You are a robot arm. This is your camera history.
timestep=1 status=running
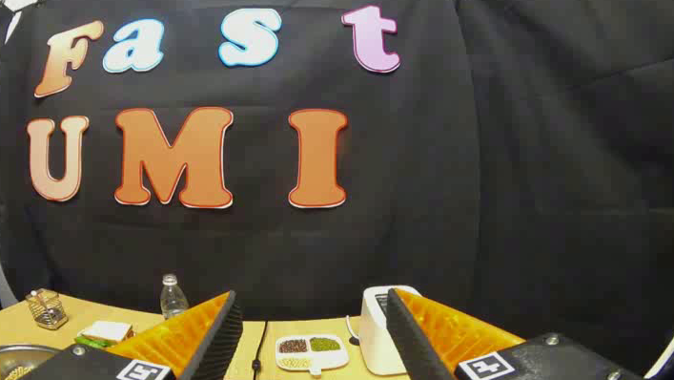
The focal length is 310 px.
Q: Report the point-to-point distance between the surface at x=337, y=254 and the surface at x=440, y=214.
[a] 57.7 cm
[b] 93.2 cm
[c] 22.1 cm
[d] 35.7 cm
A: [d]
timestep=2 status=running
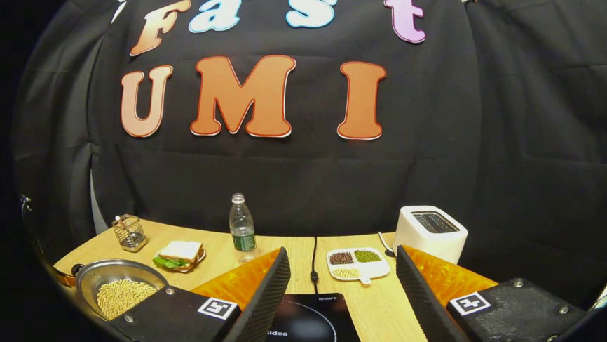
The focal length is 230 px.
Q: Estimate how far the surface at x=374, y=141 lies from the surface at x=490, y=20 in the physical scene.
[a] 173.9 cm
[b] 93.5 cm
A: [b]
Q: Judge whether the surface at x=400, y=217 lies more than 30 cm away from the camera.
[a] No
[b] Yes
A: [b]
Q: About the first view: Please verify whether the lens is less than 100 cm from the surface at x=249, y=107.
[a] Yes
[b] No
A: [a]
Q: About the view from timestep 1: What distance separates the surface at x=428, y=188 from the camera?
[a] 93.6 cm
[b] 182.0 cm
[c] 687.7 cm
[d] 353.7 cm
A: [a]
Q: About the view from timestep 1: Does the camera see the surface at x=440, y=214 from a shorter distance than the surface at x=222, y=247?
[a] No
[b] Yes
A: [a]
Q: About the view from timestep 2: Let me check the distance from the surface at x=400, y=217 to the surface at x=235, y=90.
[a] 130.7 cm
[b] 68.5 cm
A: [b]
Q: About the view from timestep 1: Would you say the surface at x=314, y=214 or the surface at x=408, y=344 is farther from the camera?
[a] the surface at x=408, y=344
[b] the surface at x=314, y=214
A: [b]
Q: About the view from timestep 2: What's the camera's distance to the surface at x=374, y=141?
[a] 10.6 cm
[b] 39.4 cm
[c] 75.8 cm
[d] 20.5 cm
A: [c]
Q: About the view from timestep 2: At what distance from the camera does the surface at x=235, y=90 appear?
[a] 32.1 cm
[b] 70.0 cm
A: [b]
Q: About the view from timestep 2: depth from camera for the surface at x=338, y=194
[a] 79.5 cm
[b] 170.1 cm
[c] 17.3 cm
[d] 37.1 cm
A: [a]
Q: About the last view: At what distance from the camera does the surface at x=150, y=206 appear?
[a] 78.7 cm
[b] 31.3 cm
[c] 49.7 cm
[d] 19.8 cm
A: [a]
